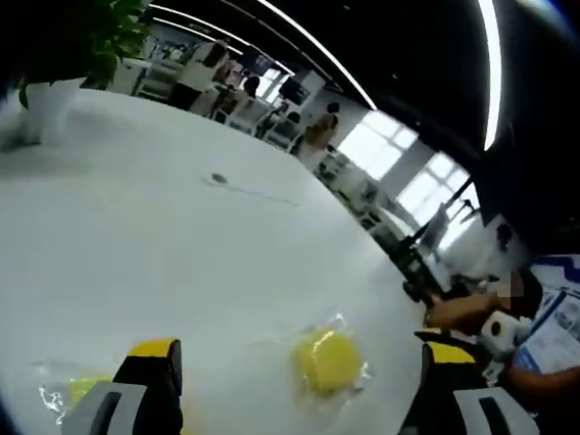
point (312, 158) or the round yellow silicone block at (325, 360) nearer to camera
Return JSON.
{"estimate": "round yellow silicone block at (325, 360)"}
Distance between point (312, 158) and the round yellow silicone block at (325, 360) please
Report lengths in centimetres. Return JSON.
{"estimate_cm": 407.5}
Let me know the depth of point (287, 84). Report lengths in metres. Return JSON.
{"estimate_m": 3.089}
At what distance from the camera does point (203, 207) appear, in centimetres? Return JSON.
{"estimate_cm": 35.6}
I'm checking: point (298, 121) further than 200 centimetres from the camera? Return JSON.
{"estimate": true}
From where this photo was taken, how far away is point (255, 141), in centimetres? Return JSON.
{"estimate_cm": 102.2}
